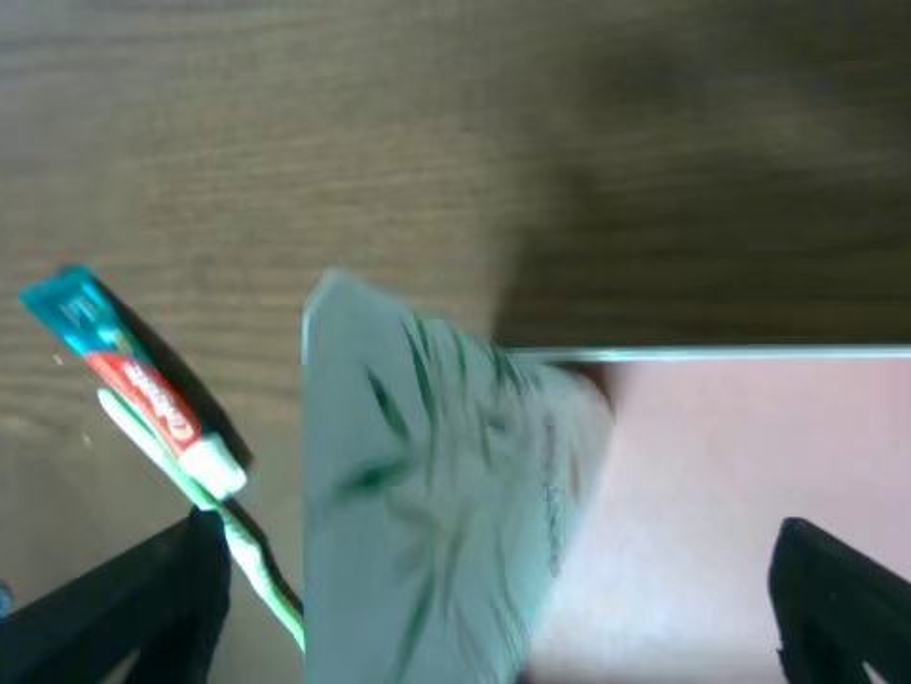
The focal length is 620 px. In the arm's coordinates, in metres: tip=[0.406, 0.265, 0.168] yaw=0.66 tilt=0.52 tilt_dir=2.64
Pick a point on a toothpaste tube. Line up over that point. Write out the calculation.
Toothpaste tube: at (69, 303)
Spot straight below the gripper: (590, 439)
Gap right in the picture: about -0.259 m
Gap up in the picture: about 0.061 m
Picture right, in the arm's axes = (cos(yaw), sin(yaw)) = (cos(0.66), sin(0.66)) = (0.790, 0.613)
Picture up, in the arm's axes = (-sin(yaw), cos(yaw)) = (-0.613, 0.790)
Move = gap right * picture right + gap up * picture up = -0.259 * (0.790, 0.613) + 0.061 * (-0.613, 0.790) = (-0.242, -0.111) m
Goal = tip + move = (0.406, 0.265) + (-0.242, -0.111) = (0.164, 0.154) m
Distance to move = sqrt((-0.242)^2 + (-0.111)^2) = 0.266 m
Lined up to begin with (within 0.02 m)? 0.266 >= 0.02, so no
